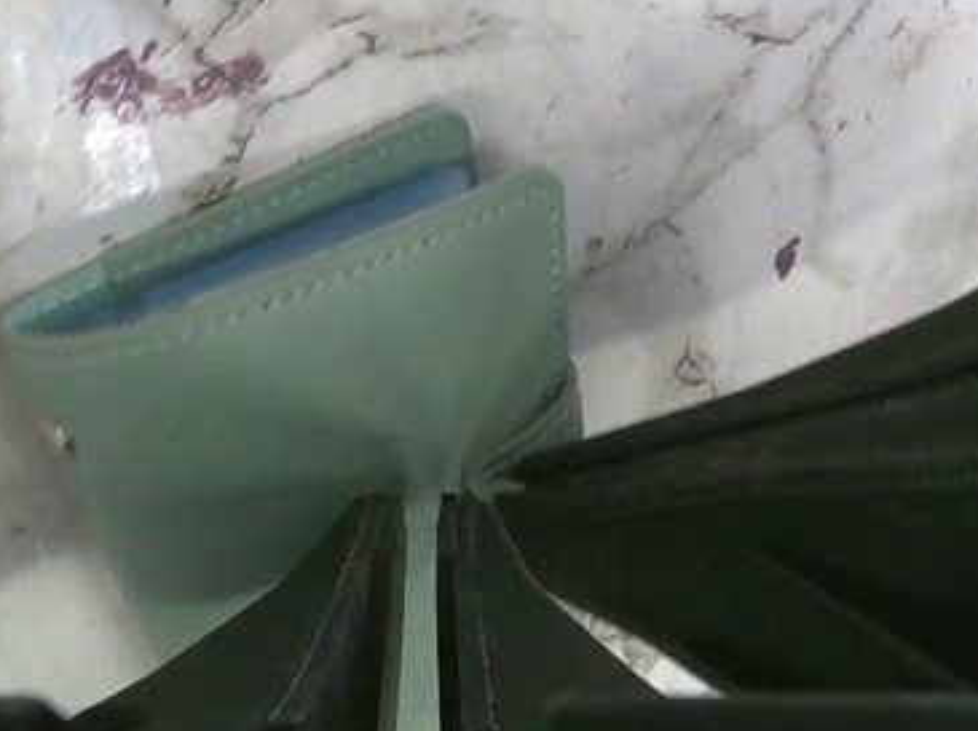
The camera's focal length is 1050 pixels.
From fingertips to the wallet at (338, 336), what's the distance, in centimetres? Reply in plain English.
Straight-line range from the fingertips to the wallet at (338, 336): 3.0 cm.

